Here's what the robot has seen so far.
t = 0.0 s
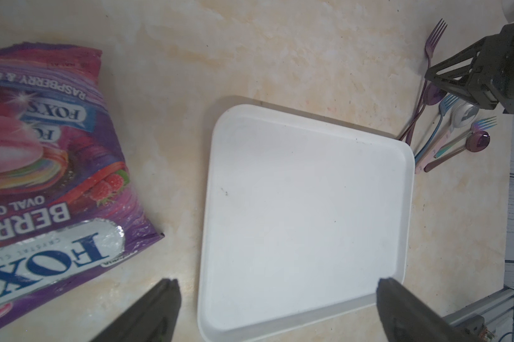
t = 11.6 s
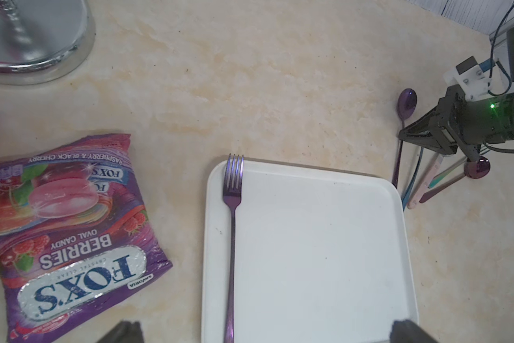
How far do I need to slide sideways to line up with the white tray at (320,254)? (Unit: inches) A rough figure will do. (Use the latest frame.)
3 to the right

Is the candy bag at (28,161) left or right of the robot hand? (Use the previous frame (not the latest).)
left

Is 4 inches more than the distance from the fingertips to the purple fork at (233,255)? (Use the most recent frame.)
No

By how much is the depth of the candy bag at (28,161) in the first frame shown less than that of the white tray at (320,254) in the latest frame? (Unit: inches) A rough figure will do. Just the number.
9

